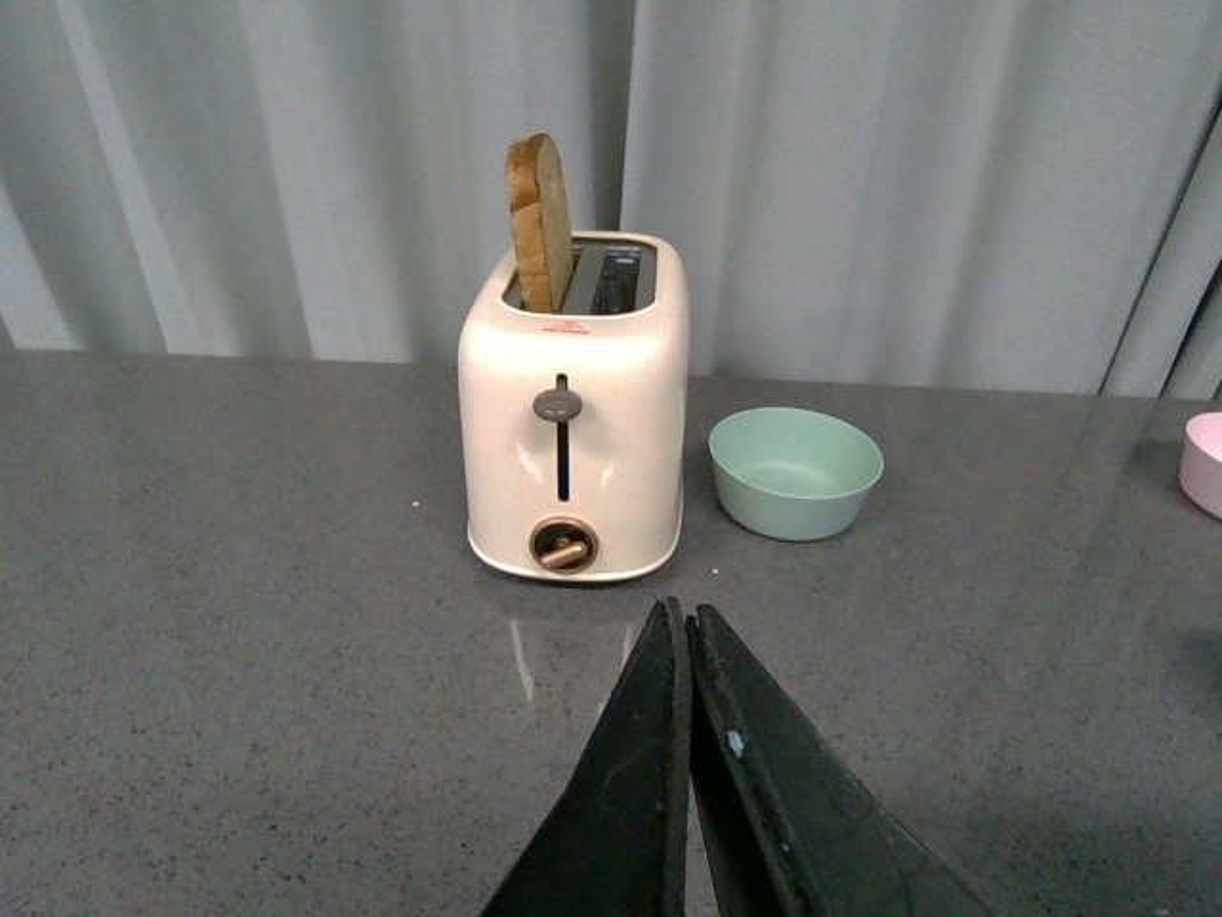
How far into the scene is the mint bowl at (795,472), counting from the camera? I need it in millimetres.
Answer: Approximately 582 mm.
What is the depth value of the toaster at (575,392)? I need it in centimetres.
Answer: It's about 37.9 cm away.
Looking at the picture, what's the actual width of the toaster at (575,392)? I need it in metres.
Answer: 0.121 m
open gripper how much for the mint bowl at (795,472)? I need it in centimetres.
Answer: About 11.4 cm across.
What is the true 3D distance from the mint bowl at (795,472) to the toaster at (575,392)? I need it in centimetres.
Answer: About 26.1 cm apart.
